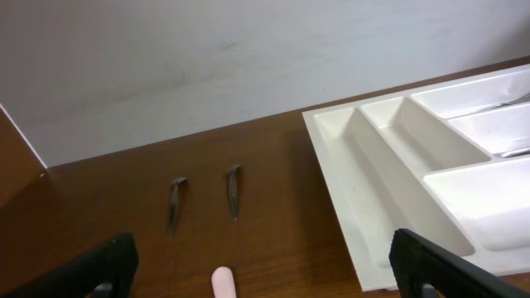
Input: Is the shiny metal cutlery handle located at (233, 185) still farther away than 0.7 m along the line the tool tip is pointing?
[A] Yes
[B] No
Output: B
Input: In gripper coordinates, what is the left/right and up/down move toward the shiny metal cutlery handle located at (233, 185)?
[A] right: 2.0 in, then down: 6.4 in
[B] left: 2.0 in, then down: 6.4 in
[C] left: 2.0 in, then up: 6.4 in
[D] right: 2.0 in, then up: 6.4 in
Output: B
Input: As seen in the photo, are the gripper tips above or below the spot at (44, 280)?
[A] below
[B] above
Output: B
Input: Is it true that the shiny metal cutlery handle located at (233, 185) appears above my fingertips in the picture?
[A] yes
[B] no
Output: A
